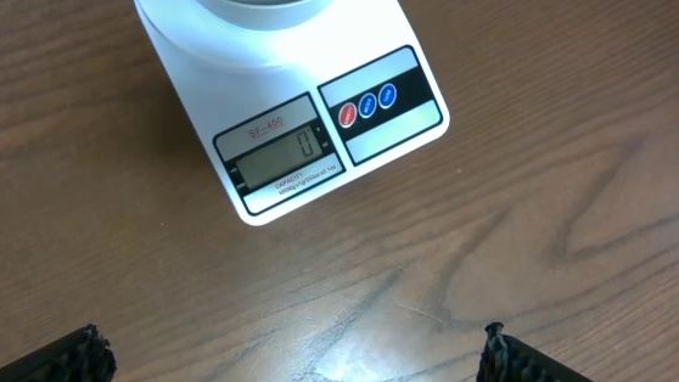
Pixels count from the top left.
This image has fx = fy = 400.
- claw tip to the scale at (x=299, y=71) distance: 195 millimetres
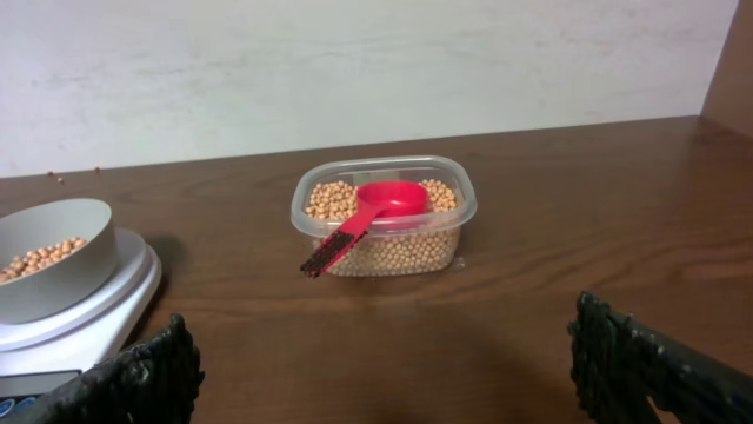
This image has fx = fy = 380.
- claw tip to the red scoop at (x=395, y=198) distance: 256 millimetres
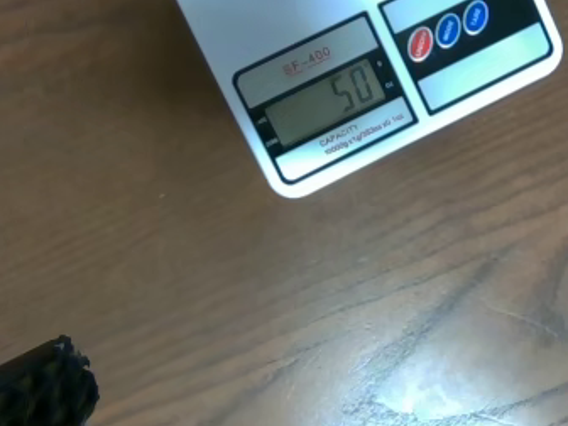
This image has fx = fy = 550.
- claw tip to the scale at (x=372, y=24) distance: 186 millimetres
